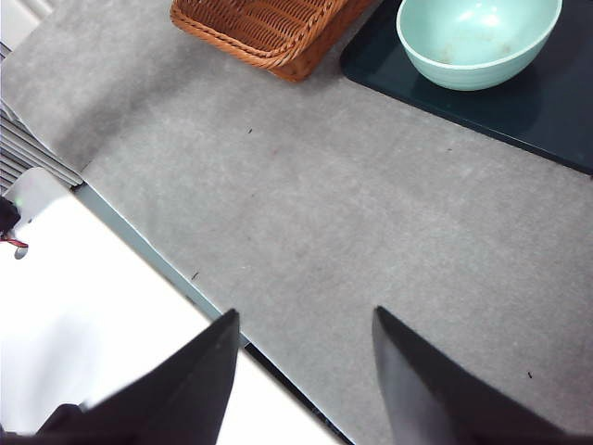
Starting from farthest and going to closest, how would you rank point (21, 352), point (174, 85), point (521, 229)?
1. point (174, 85)
2. point (21, 352)
3. point (521, 229)

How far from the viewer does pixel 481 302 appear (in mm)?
296

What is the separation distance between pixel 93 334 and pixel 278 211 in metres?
0.207

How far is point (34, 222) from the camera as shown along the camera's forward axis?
1.574 feet

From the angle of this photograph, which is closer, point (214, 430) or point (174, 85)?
point (214, 430)

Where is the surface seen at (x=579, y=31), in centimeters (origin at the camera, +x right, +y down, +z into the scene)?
(23.5, -16.2, 35.5)

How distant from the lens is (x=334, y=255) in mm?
346

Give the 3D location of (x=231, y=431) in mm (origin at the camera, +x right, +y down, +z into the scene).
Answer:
(-55, 158, 315)

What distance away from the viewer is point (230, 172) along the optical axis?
1.373ft

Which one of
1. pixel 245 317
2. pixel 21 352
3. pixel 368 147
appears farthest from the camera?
pixel 21 352

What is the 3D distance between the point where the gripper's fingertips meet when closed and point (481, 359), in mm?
207

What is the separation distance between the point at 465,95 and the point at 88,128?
0.437 meters

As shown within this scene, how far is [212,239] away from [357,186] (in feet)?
0.470

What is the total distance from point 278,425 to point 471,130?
28.0 centimetres

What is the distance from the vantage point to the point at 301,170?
1.284ft

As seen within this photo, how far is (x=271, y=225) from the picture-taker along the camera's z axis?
37.7 centimetres

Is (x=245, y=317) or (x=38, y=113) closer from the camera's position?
(x=245, y=317)

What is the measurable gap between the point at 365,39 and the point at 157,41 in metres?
0.284

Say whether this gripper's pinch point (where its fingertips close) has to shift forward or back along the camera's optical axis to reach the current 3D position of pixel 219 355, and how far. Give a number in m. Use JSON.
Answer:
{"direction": "back", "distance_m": 0.023}

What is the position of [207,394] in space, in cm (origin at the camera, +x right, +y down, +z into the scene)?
(-2.1, 3.8, 9.3)

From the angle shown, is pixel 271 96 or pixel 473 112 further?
pixel 271 96

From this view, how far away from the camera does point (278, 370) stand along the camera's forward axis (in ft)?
1.072

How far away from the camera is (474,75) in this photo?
0.317 m

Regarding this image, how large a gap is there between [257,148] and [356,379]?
23.7cm

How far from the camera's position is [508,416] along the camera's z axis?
0.070m

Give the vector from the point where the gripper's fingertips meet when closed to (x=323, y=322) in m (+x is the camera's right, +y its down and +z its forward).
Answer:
(0.015, 0.049, 0.203)

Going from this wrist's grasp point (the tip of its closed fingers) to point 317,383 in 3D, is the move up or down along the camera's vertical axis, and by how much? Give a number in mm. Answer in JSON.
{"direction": "down", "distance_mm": 90}
